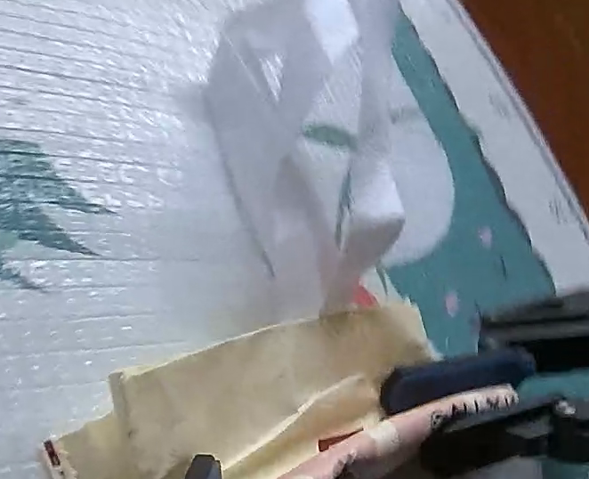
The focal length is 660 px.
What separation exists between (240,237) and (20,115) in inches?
3.19

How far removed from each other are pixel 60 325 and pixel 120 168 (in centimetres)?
6.1

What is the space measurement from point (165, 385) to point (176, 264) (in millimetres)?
45

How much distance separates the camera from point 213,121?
24.3 cm

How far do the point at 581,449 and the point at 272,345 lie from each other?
101mm

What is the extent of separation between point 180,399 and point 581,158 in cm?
59.7

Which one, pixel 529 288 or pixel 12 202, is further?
pixel 529 288

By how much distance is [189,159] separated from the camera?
0.223m

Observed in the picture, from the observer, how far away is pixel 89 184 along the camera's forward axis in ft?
0.612

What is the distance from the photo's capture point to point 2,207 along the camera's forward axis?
162 millimetres

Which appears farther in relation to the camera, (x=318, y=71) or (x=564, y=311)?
(x=564, y=311)

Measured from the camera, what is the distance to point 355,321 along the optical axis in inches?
8.31

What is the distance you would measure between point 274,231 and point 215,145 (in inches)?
1.67

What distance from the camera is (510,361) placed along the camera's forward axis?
23.0cm

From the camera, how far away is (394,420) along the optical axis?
0.180 meters

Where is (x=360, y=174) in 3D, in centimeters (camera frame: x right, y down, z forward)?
(2.0, -2.0, 20.6)

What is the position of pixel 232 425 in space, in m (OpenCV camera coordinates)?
(-0.016, 0.047, 0.165)

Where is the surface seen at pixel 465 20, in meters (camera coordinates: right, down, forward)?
(0.162, -0.211, 0.597)

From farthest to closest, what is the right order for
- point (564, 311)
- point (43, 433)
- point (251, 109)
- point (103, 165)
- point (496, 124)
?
point (496, 124)
point (564, 311)
point (251, 109)
point (103, 165)
point (43, 433)

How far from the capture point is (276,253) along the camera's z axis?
0.216 meters

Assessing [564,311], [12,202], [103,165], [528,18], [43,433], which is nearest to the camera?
[43,433]

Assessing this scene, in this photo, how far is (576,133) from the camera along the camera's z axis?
27.37 inches
